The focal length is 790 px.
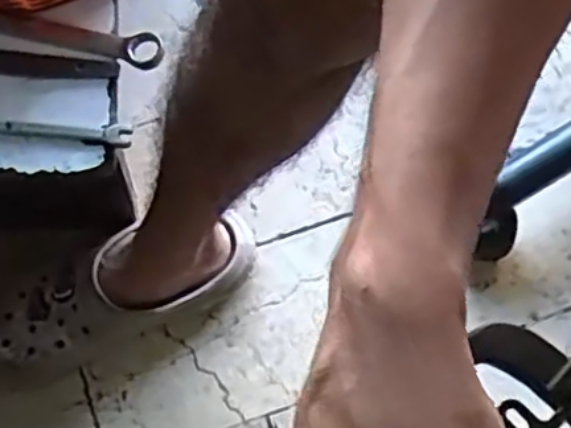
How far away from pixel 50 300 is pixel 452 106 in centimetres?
50.3

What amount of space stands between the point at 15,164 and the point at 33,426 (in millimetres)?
293

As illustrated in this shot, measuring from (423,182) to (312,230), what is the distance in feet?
1.701

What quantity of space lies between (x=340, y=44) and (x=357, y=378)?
17.0 centimetres

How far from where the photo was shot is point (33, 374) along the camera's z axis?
69.2cm

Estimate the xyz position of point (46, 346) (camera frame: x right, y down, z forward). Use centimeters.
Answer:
(-20.3, 11.4, 65.6)

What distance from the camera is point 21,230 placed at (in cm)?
73.1

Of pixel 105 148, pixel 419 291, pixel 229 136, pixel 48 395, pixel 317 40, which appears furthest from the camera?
pixel 48 395

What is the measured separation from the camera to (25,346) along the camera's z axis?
0.653m

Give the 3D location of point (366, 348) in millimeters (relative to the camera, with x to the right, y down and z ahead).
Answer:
(24, 40, 243)

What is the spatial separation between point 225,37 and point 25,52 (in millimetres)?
242

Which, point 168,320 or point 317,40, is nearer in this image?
point 317,40

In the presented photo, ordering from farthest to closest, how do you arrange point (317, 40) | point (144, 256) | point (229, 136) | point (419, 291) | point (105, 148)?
point (144, 256), point (105, 148), point (229, 136), point (317, 40), point (419, 291)

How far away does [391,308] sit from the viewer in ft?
0.788

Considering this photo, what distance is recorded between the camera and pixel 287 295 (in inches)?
29.30

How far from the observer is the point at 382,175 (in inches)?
9.89

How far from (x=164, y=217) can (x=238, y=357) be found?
7.32 inches

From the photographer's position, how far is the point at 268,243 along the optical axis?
75.5 cm

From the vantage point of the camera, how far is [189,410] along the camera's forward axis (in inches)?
27.74

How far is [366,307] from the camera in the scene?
244 millimetres

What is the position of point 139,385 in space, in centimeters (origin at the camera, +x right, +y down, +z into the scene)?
(-13.2, 15.5, 70.8)

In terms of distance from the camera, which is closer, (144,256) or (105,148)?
(105,148)

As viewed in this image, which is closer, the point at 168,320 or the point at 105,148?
the point at 105,148
